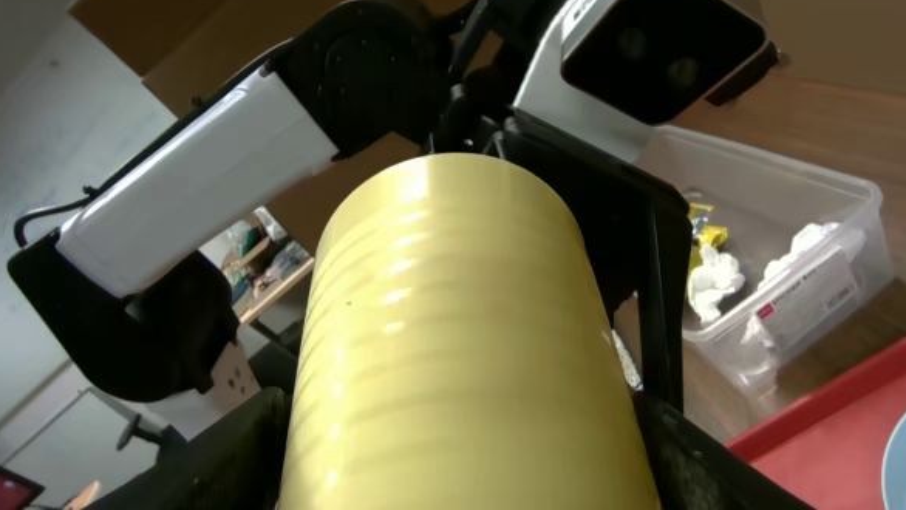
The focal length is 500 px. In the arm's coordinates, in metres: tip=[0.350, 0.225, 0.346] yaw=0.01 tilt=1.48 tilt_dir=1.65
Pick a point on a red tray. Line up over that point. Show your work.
Red tray: at (817, 447)
Where the gripper would land: (454, 414)
Gap right in the picture ≈ 0.062 m
Gap up in the picture ≈ 0.168 m (as if seen from straight overhead; perspective puts the point's pixel below the landing spot)
Picture right, in the arm's axes = (cos(yaw), sin(yaw)) = (cos(0.01), sin(0.01)) = (1.000, 0.010)
Picture up, in the arm's axes = (-sin(yaw), cos(yaw)) = (-0.010, 1.000)
Move = gap right × picture right + gap up × picture up = 0.062 × (1.000, 0.010) + 0.168 × (-0.010, 1.000) = (0.060, 0.169) m
Target = tip + move = (0.350, 0.225) + (0.060, 0.169) = (0.410, 0.394) m
Length of the move = √(0.060² + 0.169²) = 0.179 m
Lined up before moving (within 0.02 m)? 0.179 ≥ 0.02, so no
